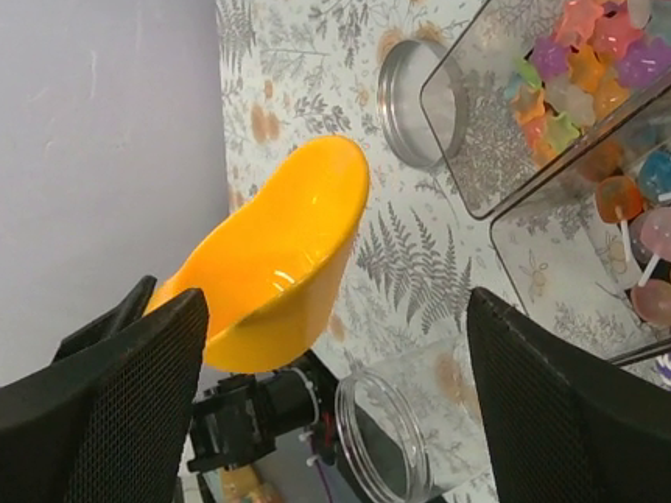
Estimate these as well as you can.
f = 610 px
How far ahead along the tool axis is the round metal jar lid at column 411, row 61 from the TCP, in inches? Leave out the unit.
10.6

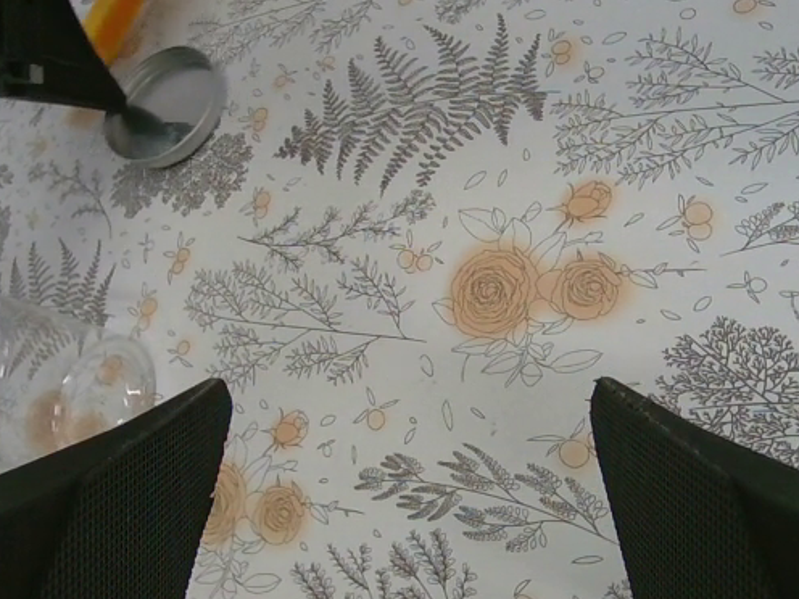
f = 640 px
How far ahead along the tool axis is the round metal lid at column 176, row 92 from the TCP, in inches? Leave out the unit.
11.8

